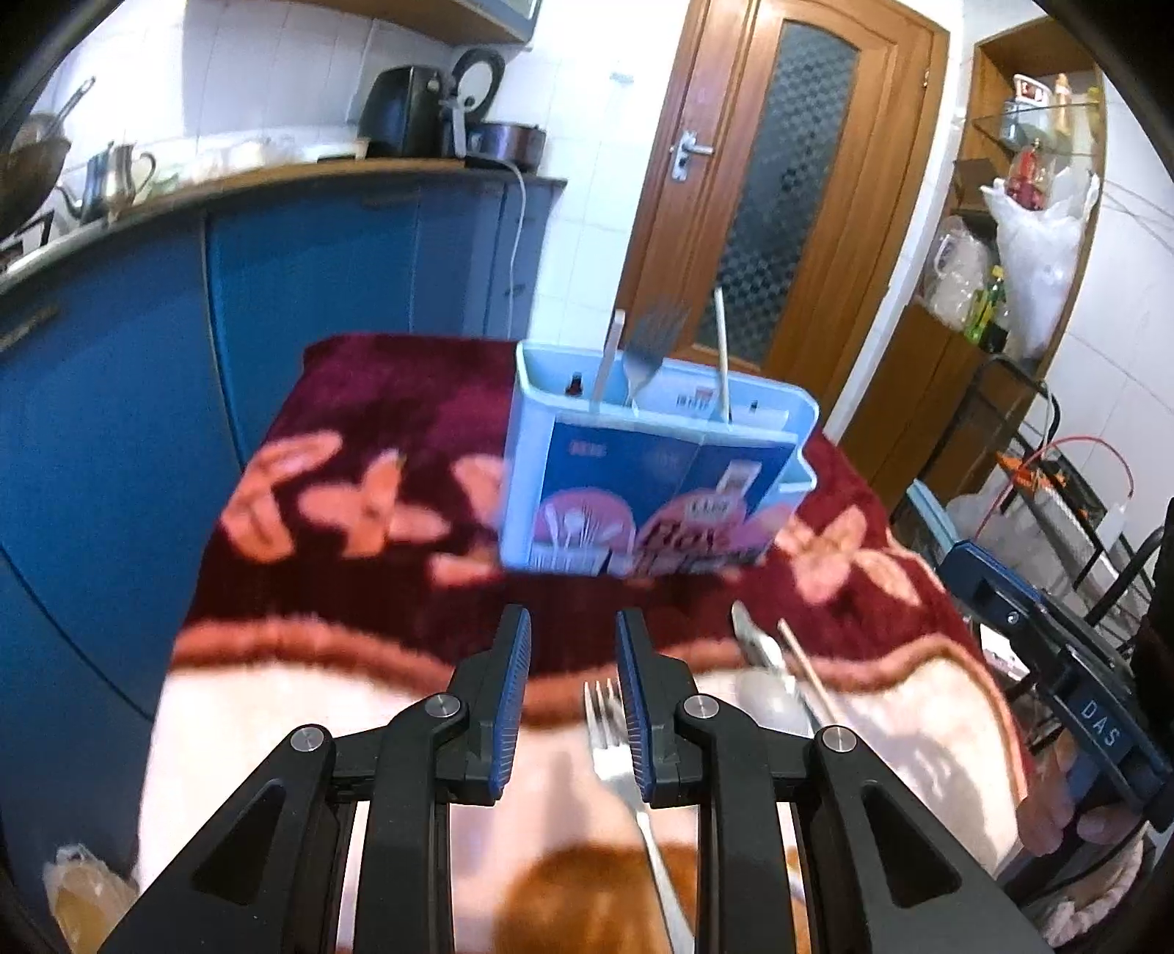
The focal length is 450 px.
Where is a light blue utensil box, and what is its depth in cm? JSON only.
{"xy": [654, 488], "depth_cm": 21.4}
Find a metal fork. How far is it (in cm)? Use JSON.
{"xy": [605, 713], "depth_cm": 19.7}
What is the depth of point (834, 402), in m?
1.41
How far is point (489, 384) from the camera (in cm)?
41.3
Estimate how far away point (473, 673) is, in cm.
9.3
